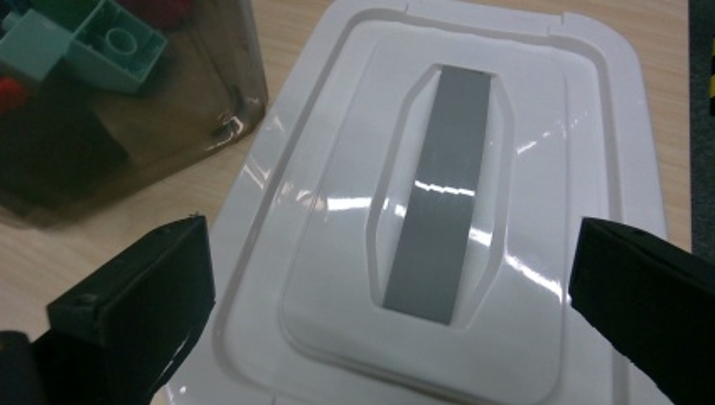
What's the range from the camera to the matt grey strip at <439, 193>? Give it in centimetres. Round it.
I'd estimate 15 cm.
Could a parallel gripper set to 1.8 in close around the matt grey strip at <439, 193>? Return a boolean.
True
